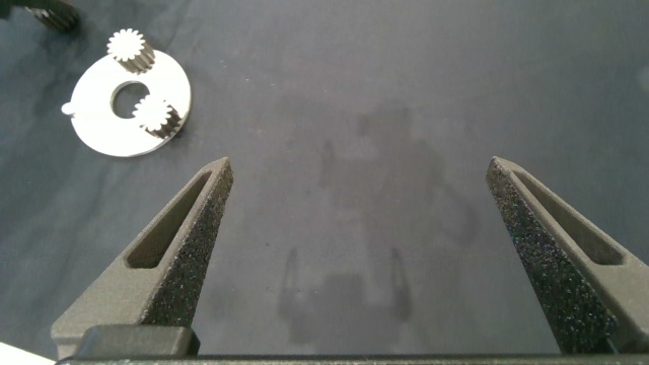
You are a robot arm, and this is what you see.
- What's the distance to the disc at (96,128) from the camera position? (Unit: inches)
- About 14.7 in from the camera.
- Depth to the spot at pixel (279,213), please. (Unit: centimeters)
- 35.6 cm or so.
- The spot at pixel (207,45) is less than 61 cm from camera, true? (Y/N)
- Y
